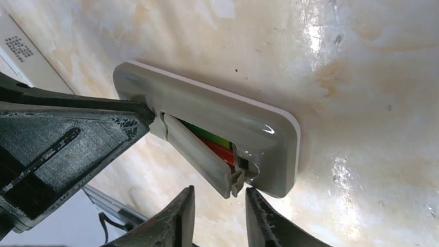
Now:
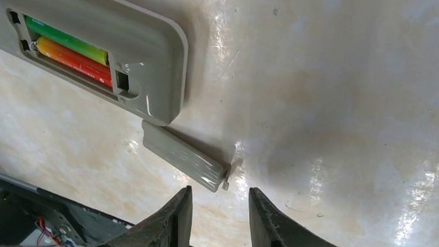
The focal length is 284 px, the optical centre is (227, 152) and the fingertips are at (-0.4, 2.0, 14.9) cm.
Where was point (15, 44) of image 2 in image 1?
[161, 132]
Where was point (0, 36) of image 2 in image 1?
[152, 126]
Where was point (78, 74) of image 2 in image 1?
[205, 154]
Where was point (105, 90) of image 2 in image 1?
[228, 167]
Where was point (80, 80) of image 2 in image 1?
[207, 157]
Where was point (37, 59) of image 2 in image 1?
[175, 142]
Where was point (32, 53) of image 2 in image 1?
[173, 138]
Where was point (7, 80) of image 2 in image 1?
[150, 148]
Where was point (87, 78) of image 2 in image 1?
[213, 158]
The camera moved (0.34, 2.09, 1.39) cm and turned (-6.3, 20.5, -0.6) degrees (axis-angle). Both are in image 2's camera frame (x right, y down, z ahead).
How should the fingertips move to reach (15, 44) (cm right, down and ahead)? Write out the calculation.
Match in image 1: (161, 132)
Lens distortion: small
With the camera's turn undone = (161, 132) rotated by (6.3, -20.5, 0.6) degrees = (37, 92)
Parallax in y = 92 - 44 = 48 px
Pixels from centre = 92 - 152 = -60 px
Depth = (focal length * move down - pixels from centre * move ahead) / parallax = (284 * 2.09 - (-60) * 1.39) / 48 = (593.56 - (-83.4)) / 48 = 676.96 / 48 = 14.1 cm
Right of the camera ~ -10.7 cm
Down from the camera ~ -5.4 cm
Offset = (right, down, depth) - fingertips = (-10.7, -5.4, 14.1) - (-0.4, 2.0, 14.9) = (-10.3, -7.4, -0.8) cm
Between the fingers? no
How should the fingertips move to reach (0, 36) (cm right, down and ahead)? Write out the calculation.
Match in image 1: (152, 126)
Lens distortion: small
With the camera's turn undone = (152, 126) rotated by (6.3, -20.5, 0.6) degrees = (24, 84)
Parallax in y = 84 - 36 = 48 px
Pixels from centre = 84 - 152 = -68 px
Depth = (focal length * move down - pixels from centre * move ahead) / parallax = (284 * 2.09 - (-68) * 1.39) / 48 = (593.56 - (-94.52)) / 48 = 688.08 / 48 = 14.3 cm
Right of the camera ~ -11.6 cm
Down from the camera ~ -5.9 cm
Offset = (right, down, depth) - fingertips = (-11.6, -5.9, 14.3) - (-0.4, 2.0, 14.9) = (-11.2, -7.9, -0.6) cm
Between the fingers? no
